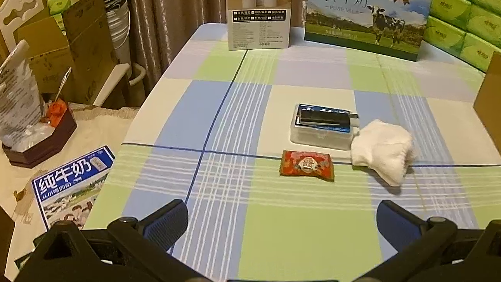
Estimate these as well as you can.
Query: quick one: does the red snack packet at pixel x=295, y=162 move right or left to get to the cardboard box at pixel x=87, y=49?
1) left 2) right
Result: 1) left
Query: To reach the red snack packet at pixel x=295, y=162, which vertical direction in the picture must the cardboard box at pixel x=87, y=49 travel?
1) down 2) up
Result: 1) down
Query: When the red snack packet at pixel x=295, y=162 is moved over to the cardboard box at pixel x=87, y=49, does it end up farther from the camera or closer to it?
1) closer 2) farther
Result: 2) farther
